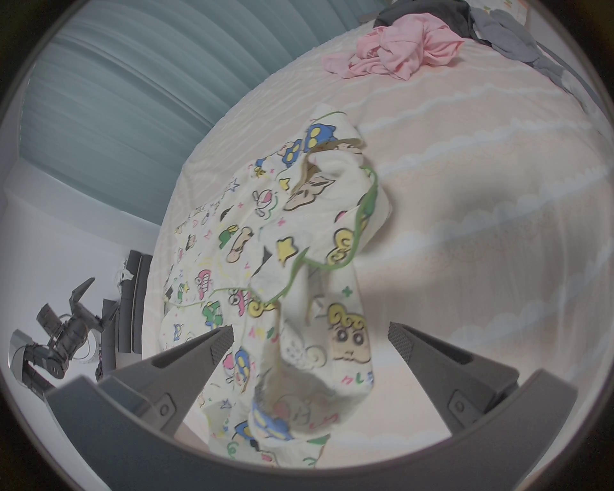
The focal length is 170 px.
Which is nearest the camera out of the spot at column 185, row 267 and the spot at column 382, row 145? Use a full sentence. Between the spot at column 382, row 145 and the spot at column 185, row 267, the nearer to the camera turns out to be the spot at column 382, row 145.
Which is nearest the camera out of the spot at column 180, row 304 and the spot at column 383, row 327? Use a full sentence. Between the spot at column 383, row 327 and the spot at column 180, row 304, the nearer to the camera turns out to be the spot at column 383, row 327.
Which is nearest the camera out of the spot at column 445, row 248 and the spot at column 212, row 343? Use a full sentence. Between the spot at column 212, row 343 and the spot at column 445, row 248, the nearer to the camera turns out to be the spot at column 212, row 343.
